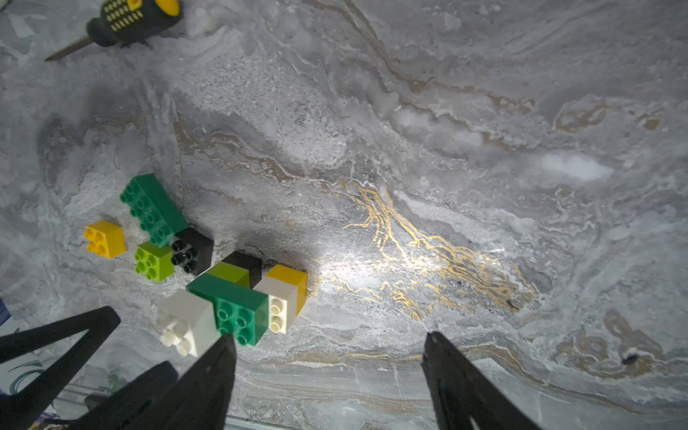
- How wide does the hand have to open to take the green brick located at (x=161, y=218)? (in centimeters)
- 4 centimeters
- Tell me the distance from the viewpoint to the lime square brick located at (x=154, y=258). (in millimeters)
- 258 millimeters
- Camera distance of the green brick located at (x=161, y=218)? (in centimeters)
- 24 centimeters
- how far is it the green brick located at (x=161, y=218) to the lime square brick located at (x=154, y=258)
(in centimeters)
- 5 centimeters
